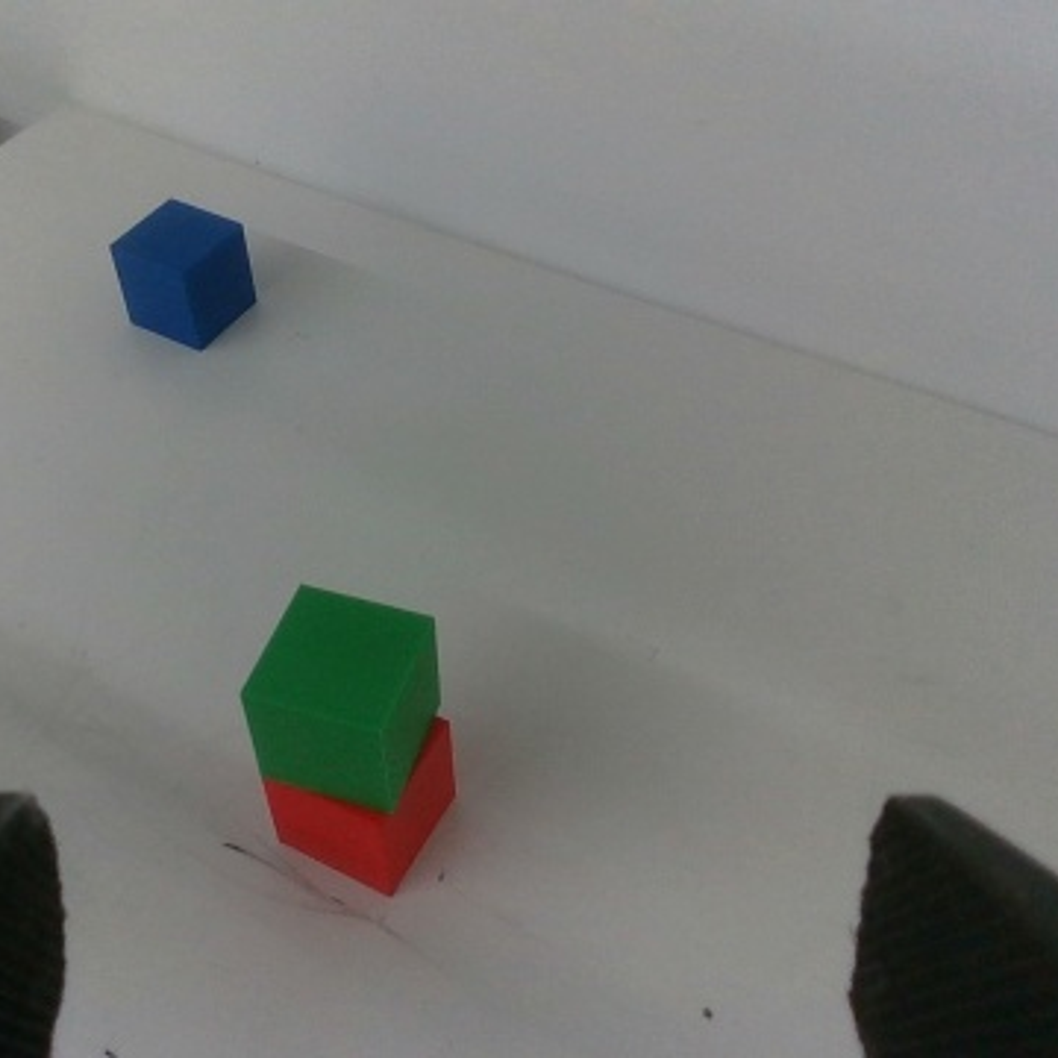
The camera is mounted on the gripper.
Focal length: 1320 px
**From where this photo was taken, how far away is the blue cube @ x=180, y=254?
1. 69 cm
2. 115 cm
3. 191 cm**
1.

**Grasp planning: width of the blue cube @ x=180, y=254?
1. 22 cm
2. 13 cm
3. 8 cm**
3.

**For a two-finger grasp, how wide is the green cube @ x=345, y=677?
1. 12 cm
2. 6 cm**
2.

